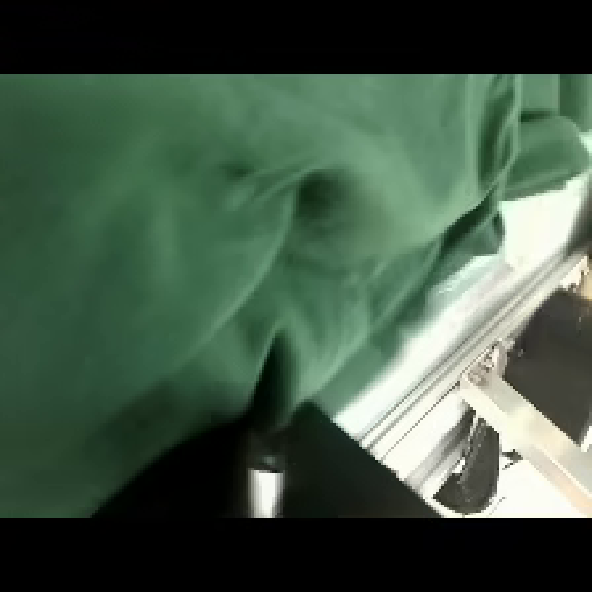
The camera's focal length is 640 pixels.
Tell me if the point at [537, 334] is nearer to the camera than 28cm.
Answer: No
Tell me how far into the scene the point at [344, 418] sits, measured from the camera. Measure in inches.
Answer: 14.2in
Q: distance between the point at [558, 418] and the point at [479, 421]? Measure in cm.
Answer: 6.8cm
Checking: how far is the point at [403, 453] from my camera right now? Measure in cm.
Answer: 45.3cm
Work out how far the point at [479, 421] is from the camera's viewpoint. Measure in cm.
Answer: 54.0cm
